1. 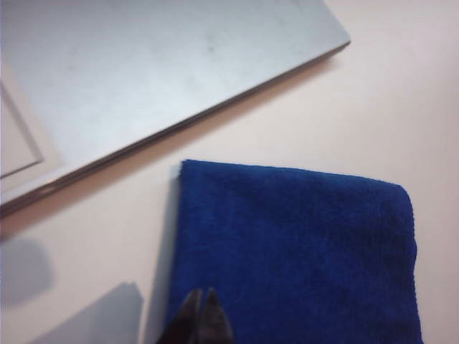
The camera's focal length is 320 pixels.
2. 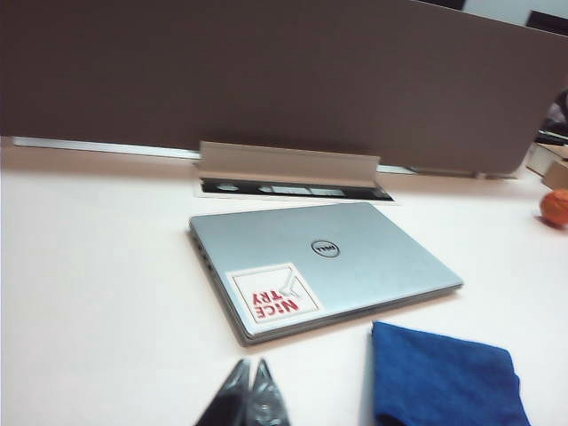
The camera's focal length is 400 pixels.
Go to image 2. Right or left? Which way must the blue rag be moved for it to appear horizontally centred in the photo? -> Left
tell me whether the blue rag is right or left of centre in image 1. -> Right
